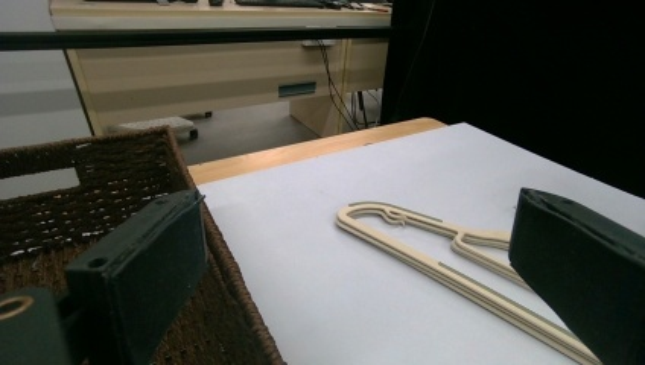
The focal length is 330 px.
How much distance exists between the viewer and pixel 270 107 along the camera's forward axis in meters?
2.46

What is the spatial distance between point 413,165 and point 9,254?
21.09 inches

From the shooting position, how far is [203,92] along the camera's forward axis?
144.7 centimetres

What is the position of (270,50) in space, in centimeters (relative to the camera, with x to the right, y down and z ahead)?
(-24.2, -60.2, 150.6)

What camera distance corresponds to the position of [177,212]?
77 mm

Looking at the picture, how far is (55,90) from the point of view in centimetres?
113.5

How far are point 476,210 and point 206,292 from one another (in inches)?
14.60

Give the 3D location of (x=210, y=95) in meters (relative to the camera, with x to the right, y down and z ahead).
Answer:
(-0.501, -0.391, 1.470)

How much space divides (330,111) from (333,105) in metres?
0.06

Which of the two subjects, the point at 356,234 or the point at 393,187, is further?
the point at 393,187

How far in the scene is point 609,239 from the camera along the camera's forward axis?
0.07 m

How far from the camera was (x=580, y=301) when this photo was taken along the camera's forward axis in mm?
71

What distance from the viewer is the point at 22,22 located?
38.89 inches

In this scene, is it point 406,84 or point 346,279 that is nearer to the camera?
point 346,279

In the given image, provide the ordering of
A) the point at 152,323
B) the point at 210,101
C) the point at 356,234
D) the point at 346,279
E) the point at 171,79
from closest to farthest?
the point at 152,323
the point at 346,279
the point at 356,234
the point at 171,79
the point at 210,101

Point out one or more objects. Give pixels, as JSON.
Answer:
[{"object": "hanger", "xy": [426, 247]}]

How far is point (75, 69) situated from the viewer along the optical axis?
1.16 metres

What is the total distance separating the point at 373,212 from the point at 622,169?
86.1 centimetres
